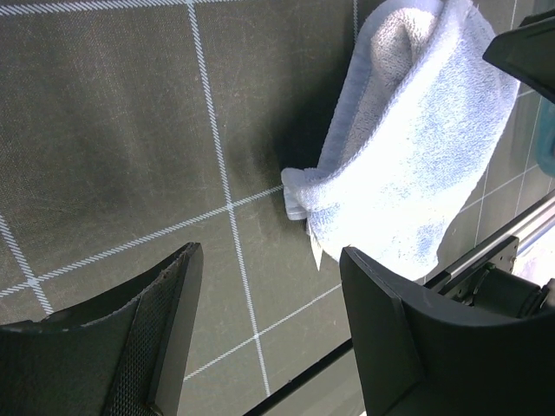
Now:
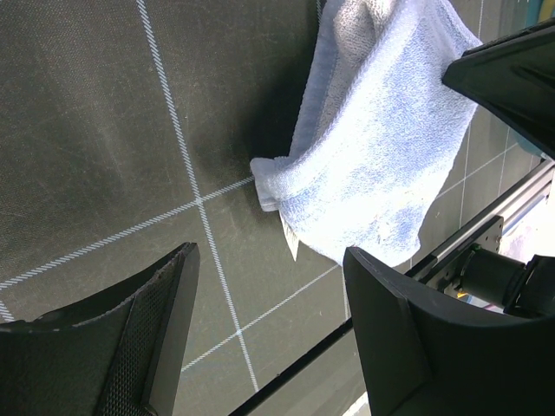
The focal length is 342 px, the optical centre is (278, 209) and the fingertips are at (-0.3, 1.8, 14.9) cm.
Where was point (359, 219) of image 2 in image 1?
[382, 233]
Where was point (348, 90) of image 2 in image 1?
[384, 109]
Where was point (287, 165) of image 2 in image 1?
[321, 178]
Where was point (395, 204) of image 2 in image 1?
[417, 221]
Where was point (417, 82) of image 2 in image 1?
[450, 104]
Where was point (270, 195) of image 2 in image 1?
[299, 205]
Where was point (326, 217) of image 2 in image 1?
[351, 230]
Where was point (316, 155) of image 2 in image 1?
[350, 170]
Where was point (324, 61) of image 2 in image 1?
[357, 78]
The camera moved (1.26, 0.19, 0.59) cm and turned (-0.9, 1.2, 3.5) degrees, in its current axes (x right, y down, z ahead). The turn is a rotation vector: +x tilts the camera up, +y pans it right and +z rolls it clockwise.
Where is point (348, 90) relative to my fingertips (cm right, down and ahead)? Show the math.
In image 1: (384, 109)
Lens distortion: small
Corrected for the turn = (384, 109) rotated by (0.9, -1.2, -3.5) degrees = (370, 98)
Disparity in x = 370 - 348 = 22 px
Pixels from centre = 370 - 278 = 92 px
Depth = (focal length * move right - pixels from centre * move ahead) / disparity = (342 * 1.26 - 92 * 0.59) / 22 = (430.92 - 54.28) / 22 = 376.64 / 22 = 17.1 cm
Right of the camera = (x - centre x) * depth / focal length = (348 - 278) * 17.1 / 342 = 3.5 cm
Down from the camera = (y - centre y) * depth / focal length = (90 - 209) * 17.1 / 342 = -6.0 cm
Offset = (right, down, depth) - fingertips = (3.5, -6.0, 17.1) - (-0.3, 1.8, 14.9) = (3.8, -7.8, 2.2) cm
Between the fingers? no
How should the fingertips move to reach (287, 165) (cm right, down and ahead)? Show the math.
In image 1: (321, 178)
Lens distortion: small
Corrected for the turn = (321, 178) rotated by (0.9, -1.2, -3.5) degrees = (312, 170)
Disparity in x = 312 - 287 = 25 px
Pixels from centre = 312 - 278 = 34 px
Depth = (focal length * move right - pixels from centre * move ahead) / disparity = (342 * 1.26 - 34 * 0.59) / 25 = (430.92 - 20.06) / 25 = 410.86 / 25 = 16.4 cm
Right of the camera = (x - centre x) * depth / focal length = (287 - 278) * 16.4 / 342 = 0.4 cm
Down from the camera = (y - centre y) * depth / focal length = (165 - 209) * 16.4 / 342 = -2.1 cm
Offset = (right, down, depth) - fingertips = (0.4, -2.1, 16.4) - (-0.3, 1.8, 14.9) = (0.7, -3.9, 1.5) cm
Between the fingers? no
